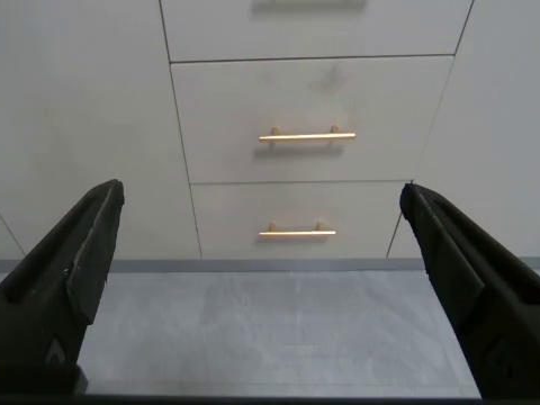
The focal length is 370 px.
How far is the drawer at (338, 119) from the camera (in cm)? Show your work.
True size ≈ 41.9 cm
Edges: (181, 124), (432, 117)
Apparent size = √((432 - 181)² + (124 - 117)²) = 251 px
Depth = focal length × true size / apparent size = 370 × 41.9 / 251 = 61.8 cm
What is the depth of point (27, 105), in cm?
58.6
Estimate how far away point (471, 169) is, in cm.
67.9
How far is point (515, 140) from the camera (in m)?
0.64
